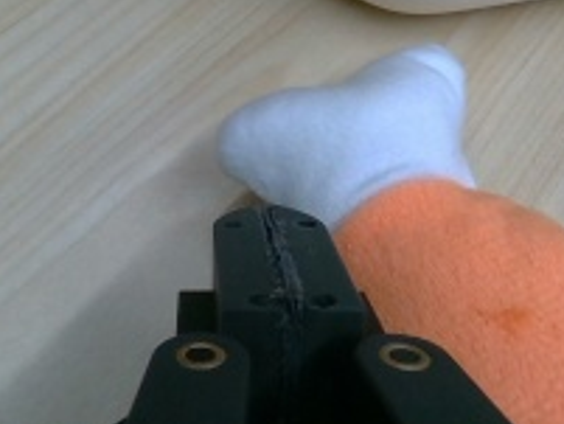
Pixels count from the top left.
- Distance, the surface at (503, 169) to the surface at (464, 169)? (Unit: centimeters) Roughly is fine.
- Approximately 4 cm.
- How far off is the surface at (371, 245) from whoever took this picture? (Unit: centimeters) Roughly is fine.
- Approximately 10 cm.
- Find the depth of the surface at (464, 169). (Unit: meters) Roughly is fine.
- Approximately 0.12 m.
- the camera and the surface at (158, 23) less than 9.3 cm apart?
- Nope.
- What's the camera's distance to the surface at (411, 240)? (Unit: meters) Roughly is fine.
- Approximately 0.10 m.
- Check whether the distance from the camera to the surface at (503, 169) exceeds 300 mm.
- Nope.
